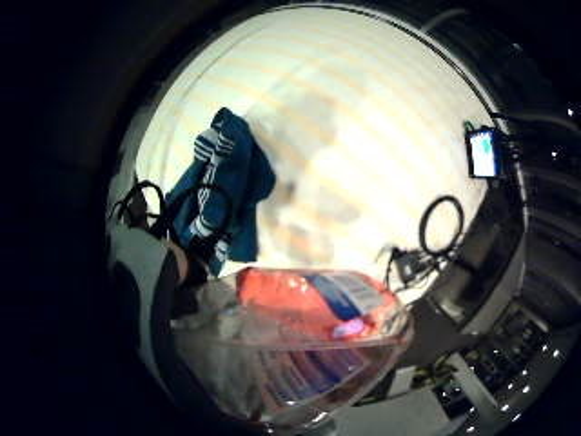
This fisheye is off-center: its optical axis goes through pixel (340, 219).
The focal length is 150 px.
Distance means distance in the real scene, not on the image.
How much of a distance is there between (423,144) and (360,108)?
142mm

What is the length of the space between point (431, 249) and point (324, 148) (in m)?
0.305

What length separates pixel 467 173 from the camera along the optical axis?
0.847 ft

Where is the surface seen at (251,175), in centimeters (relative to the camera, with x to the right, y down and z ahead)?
(-14.3, -7.2, 20.5)

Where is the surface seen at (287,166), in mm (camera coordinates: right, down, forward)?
(-92, -93, 238)

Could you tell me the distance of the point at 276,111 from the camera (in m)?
0.211

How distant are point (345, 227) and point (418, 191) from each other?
0.514ft

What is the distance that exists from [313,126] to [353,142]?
7.7cm

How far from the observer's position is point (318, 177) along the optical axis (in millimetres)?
245

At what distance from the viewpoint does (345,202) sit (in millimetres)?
257

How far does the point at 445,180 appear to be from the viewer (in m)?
0.258

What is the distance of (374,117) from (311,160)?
0.474ft

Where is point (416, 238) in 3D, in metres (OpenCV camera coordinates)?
(0.156, 0.039, 0.278)

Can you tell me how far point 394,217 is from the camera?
0.872 ft

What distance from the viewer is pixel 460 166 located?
25.3 cm

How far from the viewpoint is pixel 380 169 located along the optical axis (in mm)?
248

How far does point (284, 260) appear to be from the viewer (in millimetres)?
278

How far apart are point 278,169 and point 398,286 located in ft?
1.145
